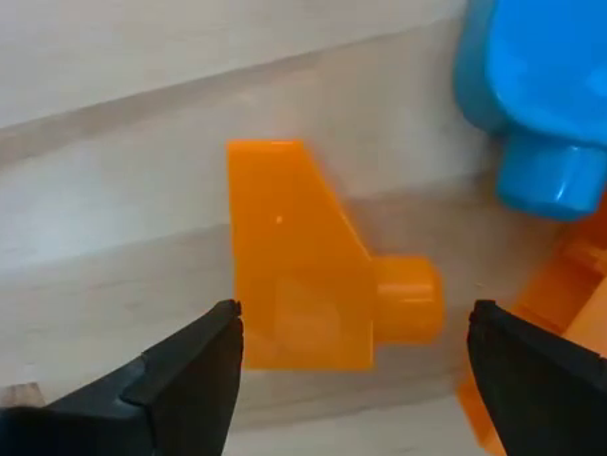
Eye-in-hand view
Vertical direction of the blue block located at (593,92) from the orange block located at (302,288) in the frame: up
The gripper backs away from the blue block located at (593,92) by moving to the left.
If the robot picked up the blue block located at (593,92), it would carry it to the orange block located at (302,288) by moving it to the left in the frame.
